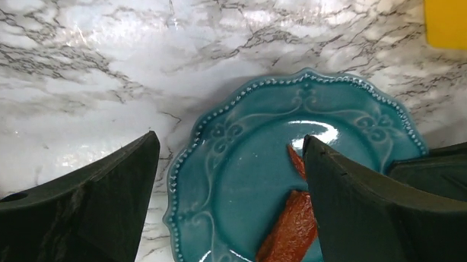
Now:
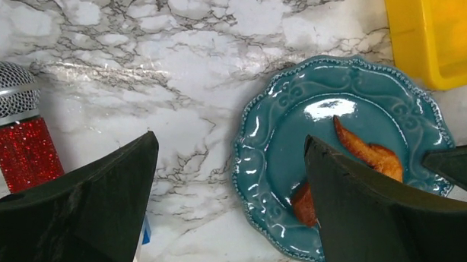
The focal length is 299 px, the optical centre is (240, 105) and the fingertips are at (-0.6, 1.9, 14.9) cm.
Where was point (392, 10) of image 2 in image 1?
out of view
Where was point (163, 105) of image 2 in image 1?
[105, 96]
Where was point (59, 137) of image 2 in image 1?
out of view
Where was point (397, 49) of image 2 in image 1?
[431, 9]
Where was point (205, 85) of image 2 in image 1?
[163, 67]
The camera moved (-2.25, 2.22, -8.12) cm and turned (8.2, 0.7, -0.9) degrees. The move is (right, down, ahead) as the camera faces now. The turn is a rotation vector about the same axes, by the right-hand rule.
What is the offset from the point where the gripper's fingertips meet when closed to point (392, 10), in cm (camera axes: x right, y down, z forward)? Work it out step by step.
Match in image 1: out of view, so can't triangulate
Depth by eye ≈ 31.8 cm
Right of the camera ≈ 16.4 cm
Down from the camera ≈ -10.3 cm
From the fingertips = (right, down, depth) − fingertips = (16.4, -10.3, 31.8) − (-0.6, 1.9, 14.9) = (17.0, -12.2, 16.9) cm
Between the fingers? no
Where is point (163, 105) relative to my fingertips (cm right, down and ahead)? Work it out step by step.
Match in image 1: (105, 96)
Lens distortion: small
Corrected for the turn = (105, 96) rotated by (-8.2, -0.7, 0.9) degrees = (100, 137)
Parallax in x = 100 − 163 = -63 px
Pixels from centre = 100 − 240 = -140 px
Depth = (focal length × move right − pixels from centre × move ahead) ÷ parallax = (299 × (-2.25) − (-140) × (-8.12)) ÷ (-63) = (-672.75 − 1136.8) ÷ (-63) = -1809.55 ÷ (-63) = 28.7 cm
Right of the camera = (x − centre x) × depth ÷ focal length = (163 − 240) × 28.7 ÷ 299 = -7.4 cm
Down from the camera = (y − centre y) × depth ÷ focal length = (105 − 105) × 28.7 ÷ 299 = 0.0 cm
From the fingertips = (right, down, depth) − fingertips = (-7.4, 0.0, 28.7) − (-0.6, 1.9, 14.9) = (-6.8, -1.9, 13.8) cm
Between the fingers? no
